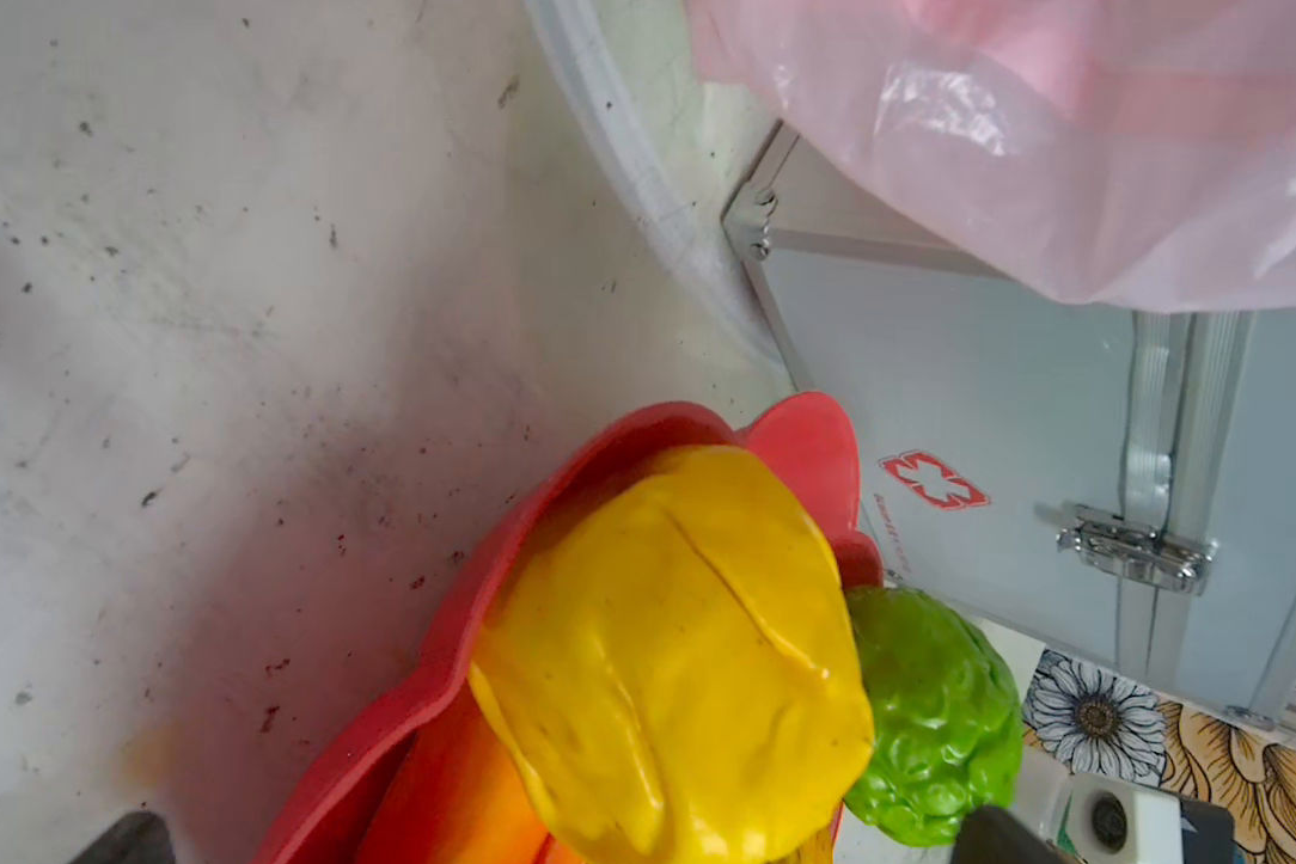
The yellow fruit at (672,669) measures 7 centimetres across.
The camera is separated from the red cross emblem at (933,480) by 29 centimetres.
